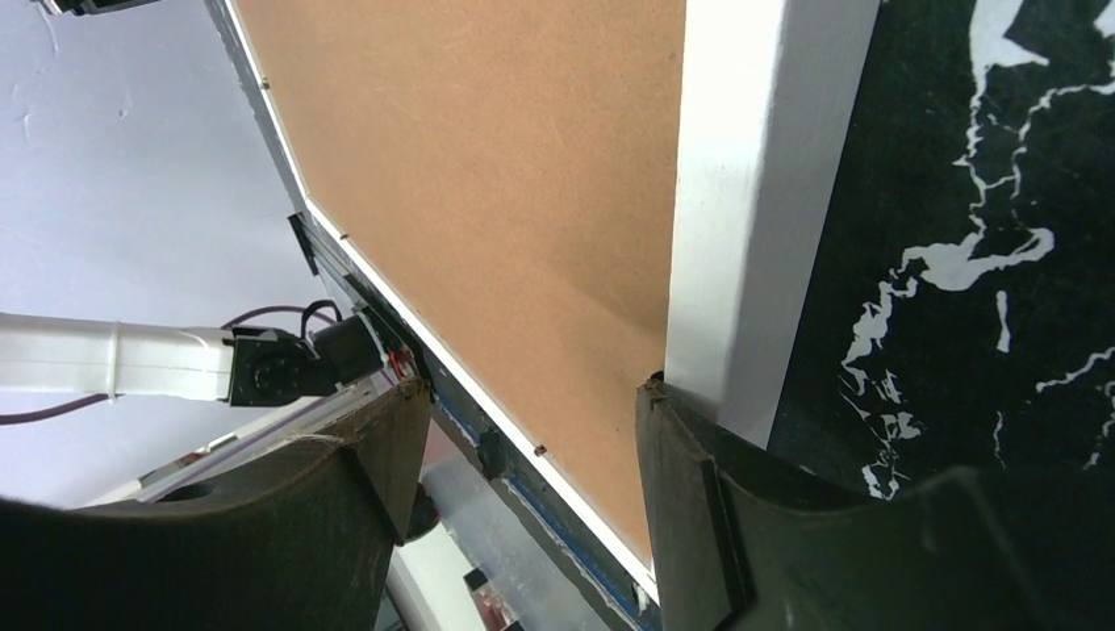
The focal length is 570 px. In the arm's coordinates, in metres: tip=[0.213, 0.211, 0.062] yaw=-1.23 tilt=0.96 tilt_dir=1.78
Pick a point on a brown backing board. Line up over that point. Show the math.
Brown backing board: at (477, 112)
Going straight down, the gripper lands at: (630, 333)
Gap right in the image: about -0.075 m
Gap up in the image: about 0.039 m
Image right, in the arm's axes = (cos(yaw), sin(yaw)) = (cos(-1.23), sin(-1.23)) = (0.334, -0.942)
Image up, in the arm's axes = (-sin(yaw), cos(yaw)) = (0.942, 0.334)
Move = gap right * image right + gap up * image up = -0.075 * (0.334, -0.942) + 0.039 * (0.942, 0.334) = (0.012, 0.084) m
Goal = tip + move = (0.213, 0.211) + (0.012, 0.084) = (0.225, 0.295) m
Distance to move = sqrt(0.012^2 + 0.084^2) = 0.085 m
Lined up before moving (within 0.02 m)? 0.085 >= 0.02, so no
